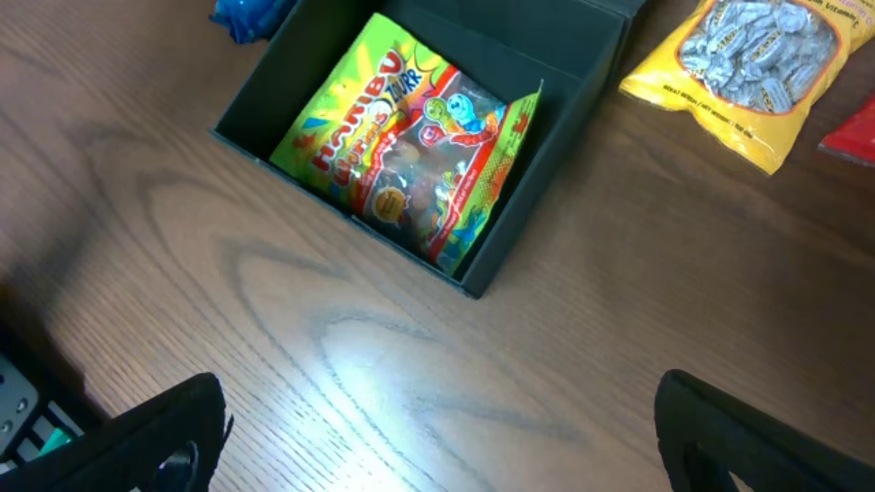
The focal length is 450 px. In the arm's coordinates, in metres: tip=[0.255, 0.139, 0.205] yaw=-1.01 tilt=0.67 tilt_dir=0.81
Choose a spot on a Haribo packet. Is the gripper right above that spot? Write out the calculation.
Haribo packet: pixel (402, 142)
Going straight down, the gripper lands at: (494, 362)
Error right in the image: about -0.059 m
Error up in the image: about 0.150 m
Image right, in the arm's axes = (cos(yaw), sin(yaw)) = (cos(-1.01), sin(-1.01)) = (0.532, -0.847)
Image up, in the arm's axes = (-sin(yaw), cos(yaw)) = (0.847, 0.532)
Move = error right * image right + error up * image up = -0.059 * (0.532, -0.847) + 0.150 * (0.847, 0.532) = (0.096, 0.130) m
Goal = tip + move = (0.255, 0.139) + (0.096, 0.130) = (0.351, 0.269) m
Length of the move = sqrt(0.096^2 + 0.130^2) = 0.162 m
Lined up (within 0.02 m)? 0.162 >= 0.02, so no
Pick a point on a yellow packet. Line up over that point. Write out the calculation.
Yellow packet: pixel (745, 66)
Going straight down, the gripper lands at: (494, 362)
Error right in the image: about 0.166 m
Error up in the image: about 0.187 m
Image right, in the arm's axes = (cos(yaw), sin(yaw)) = (cos(-1.01), sin(-1.01)) = (0.532, -0.847)
Image up, in the arm's axes = (-sin(yaw), cos(yaw)) = (0.847, 0.532)
Move = error right * image right + error up * image up = 0.166 * (0.532, -0.847) + 0.187 * (0.847, 0.532) = (0.247, -0.041) m
Goal = tip + move = (0.255, 0.139) + (0.247, -0.041) = (0.502, 0.098) m
Length of the move = sqrt(0.247^2 + (-0.041)^2) = 0.250 m
Lined up to begin with (within 0.02 m)? 0.250 >= 0.02, so no
